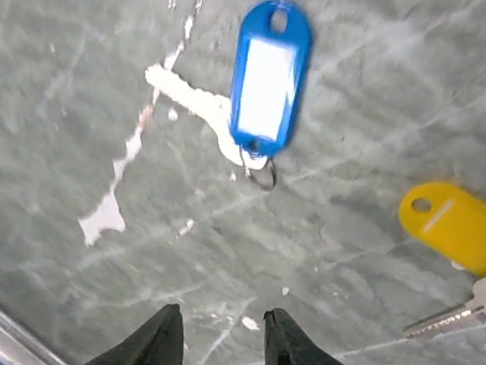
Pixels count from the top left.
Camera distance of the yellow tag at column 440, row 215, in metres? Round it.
Its depth is about 0.15 metres.
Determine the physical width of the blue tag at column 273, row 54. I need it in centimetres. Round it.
Around 2 centimetres, I'd say.
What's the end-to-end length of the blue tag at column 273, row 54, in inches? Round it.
About 2 inches.
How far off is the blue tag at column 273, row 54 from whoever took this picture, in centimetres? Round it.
Depth: 15 centimetres.
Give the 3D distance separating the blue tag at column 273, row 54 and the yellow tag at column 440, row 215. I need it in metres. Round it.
It comes to 0.07 metres.
